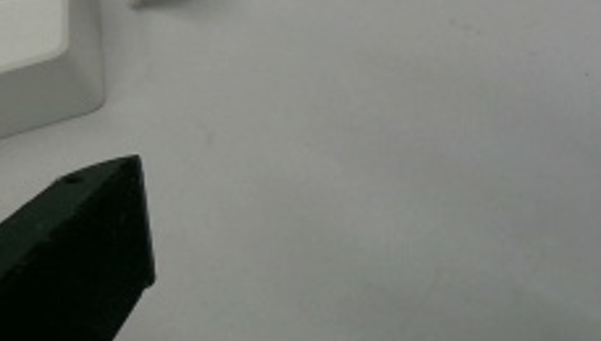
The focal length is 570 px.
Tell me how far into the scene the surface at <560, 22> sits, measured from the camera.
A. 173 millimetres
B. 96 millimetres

A

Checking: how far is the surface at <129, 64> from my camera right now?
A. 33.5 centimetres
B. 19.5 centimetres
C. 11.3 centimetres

B

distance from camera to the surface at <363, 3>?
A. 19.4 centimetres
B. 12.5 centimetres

A

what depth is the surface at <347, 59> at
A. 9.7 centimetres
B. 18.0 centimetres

B

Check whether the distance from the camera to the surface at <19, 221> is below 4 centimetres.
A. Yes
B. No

B

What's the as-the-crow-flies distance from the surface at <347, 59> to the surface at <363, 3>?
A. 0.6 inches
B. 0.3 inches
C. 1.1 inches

C

